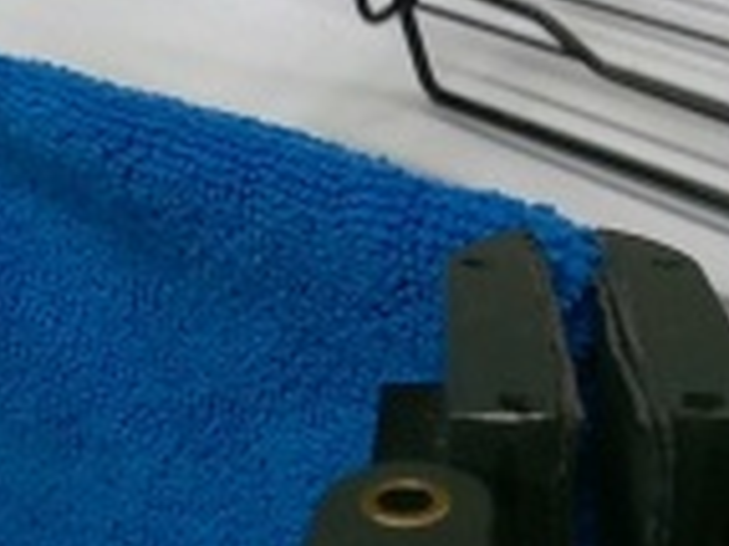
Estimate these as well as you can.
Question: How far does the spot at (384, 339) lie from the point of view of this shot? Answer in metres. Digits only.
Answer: 0.125

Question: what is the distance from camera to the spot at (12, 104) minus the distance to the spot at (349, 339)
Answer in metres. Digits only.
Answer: 0.041

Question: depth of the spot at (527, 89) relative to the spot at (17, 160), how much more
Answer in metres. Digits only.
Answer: 0.128

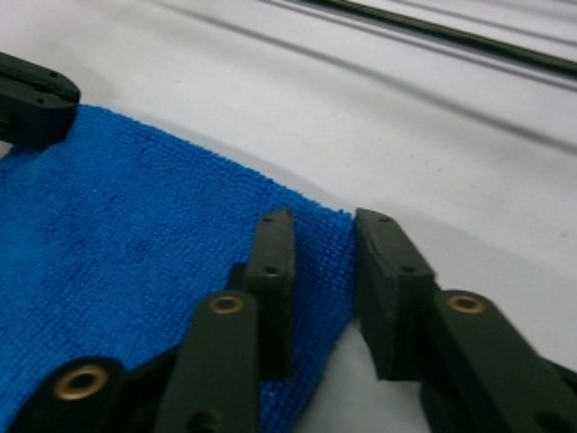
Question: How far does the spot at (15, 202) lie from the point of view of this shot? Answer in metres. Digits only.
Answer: 0.136

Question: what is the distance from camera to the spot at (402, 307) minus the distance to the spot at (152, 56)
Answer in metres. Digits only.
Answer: -0.109

